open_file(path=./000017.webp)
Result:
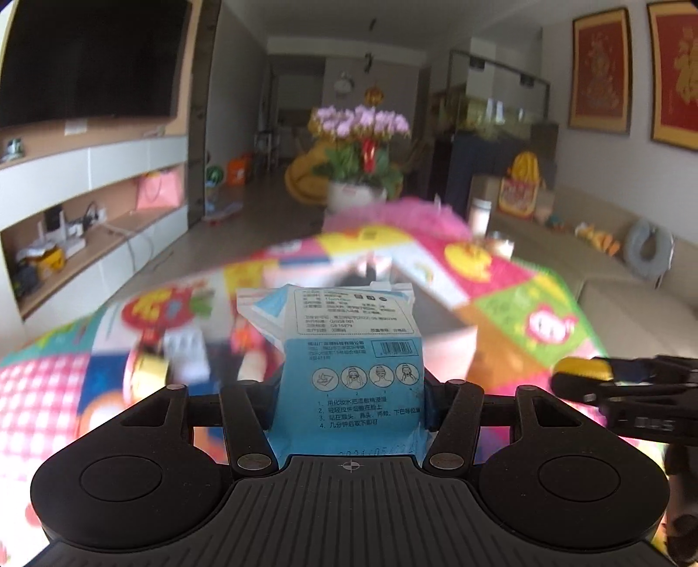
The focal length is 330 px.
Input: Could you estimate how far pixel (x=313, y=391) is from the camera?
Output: around 109 millimeters
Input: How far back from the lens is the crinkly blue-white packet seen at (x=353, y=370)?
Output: around 113 millimeters
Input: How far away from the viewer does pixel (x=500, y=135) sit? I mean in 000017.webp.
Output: around 2166 millimeters
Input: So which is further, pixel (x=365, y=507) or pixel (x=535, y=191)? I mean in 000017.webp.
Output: pixel (x=535, y=191)
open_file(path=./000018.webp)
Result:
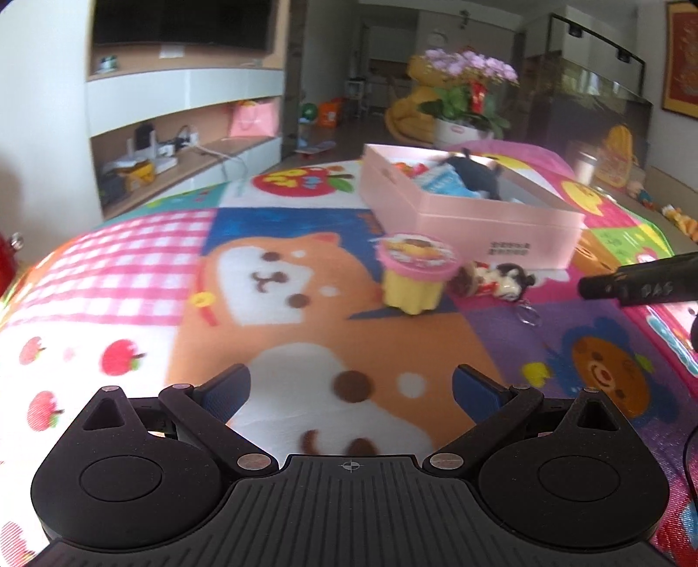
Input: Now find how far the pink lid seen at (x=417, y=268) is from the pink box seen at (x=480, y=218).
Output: around 99 millimeters
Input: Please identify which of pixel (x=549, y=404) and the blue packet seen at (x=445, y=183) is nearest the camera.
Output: pixel (x=549, y=404)
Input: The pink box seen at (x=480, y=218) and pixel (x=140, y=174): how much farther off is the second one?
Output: around 847 millimeters
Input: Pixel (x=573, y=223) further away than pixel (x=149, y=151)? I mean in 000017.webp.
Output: yes
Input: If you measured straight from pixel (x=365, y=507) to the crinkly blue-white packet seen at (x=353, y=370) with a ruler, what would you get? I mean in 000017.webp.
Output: around 65 millimeters
